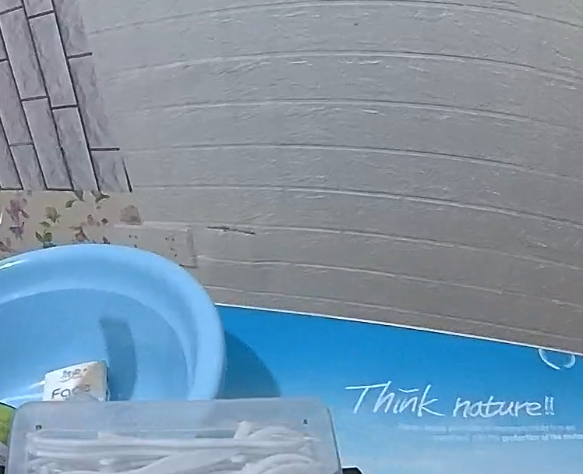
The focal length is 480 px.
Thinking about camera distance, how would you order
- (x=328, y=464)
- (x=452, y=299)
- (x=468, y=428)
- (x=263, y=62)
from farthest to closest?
(x=452, y=299) > (x=263, y=62) > (x=468, y=428) > (x=328, y=464)

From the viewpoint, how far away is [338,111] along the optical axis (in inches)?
28.32

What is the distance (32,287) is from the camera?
11.92 inches

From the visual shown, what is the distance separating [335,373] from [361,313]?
1.941 feet

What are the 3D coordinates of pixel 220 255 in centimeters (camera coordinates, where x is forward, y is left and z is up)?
(92.6, 13.9, -3.6)

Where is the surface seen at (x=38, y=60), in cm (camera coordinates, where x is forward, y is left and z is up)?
(77.1, 44.5, 36.0)

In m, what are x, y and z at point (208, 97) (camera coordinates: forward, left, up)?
(0.755, 0.125, 0.233)

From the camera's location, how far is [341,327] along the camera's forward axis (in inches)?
14.51

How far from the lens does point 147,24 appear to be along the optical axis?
0.701 metres

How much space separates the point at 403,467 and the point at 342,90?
567 millimetres

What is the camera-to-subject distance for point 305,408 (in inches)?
4.38

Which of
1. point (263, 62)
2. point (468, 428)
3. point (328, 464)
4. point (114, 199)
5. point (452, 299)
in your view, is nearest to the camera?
point (328, 464)

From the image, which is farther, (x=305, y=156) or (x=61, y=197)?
(x=61, y=197)

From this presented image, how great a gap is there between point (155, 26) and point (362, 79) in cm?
33.0

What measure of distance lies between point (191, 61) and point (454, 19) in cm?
40.8

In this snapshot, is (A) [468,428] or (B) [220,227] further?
(B) [220,227]

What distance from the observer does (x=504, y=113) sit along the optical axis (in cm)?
64.7

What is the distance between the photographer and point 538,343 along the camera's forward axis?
82.2cm

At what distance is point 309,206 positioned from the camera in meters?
0.819

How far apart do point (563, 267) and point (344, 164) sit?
417 mm

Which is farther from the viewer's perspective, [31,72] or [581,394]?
[31,72]

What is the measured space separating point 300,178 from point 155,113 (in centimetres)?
27.1

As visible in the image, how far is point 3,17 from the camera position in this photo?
2.376 feet
